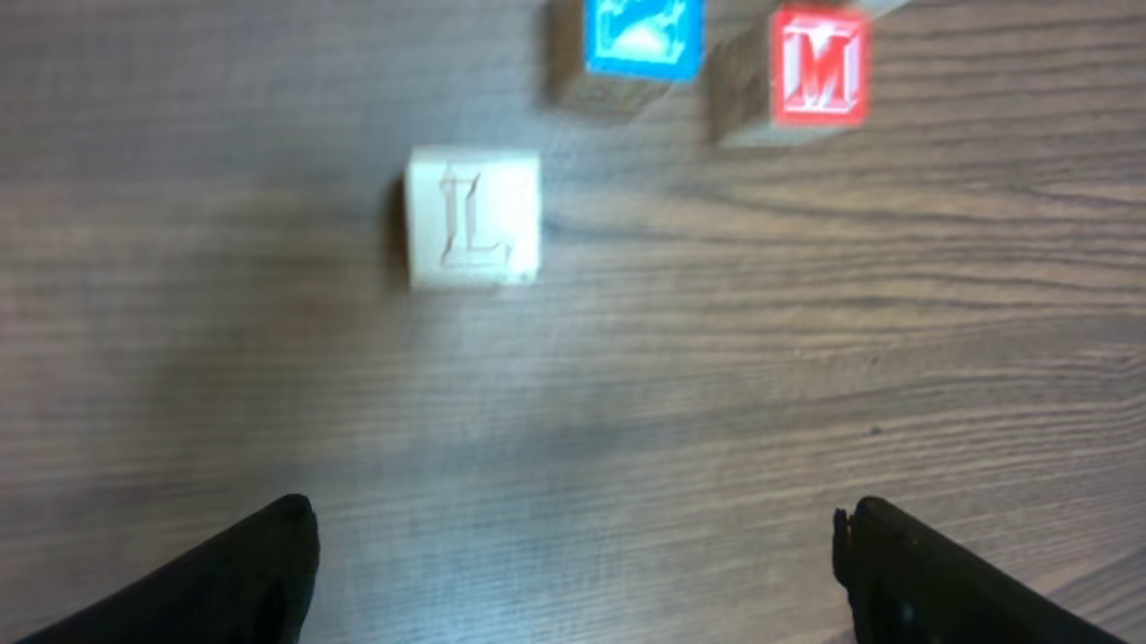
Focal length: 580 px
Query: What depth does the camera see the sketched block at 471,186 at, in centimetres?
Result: ~13 cm.
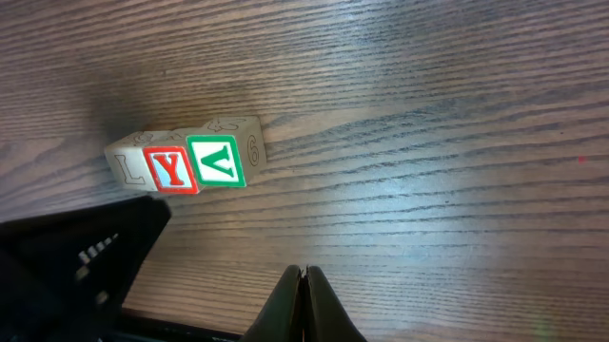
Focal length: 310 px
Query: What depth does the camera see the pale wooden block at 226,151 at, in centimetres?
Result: ~16 cm.
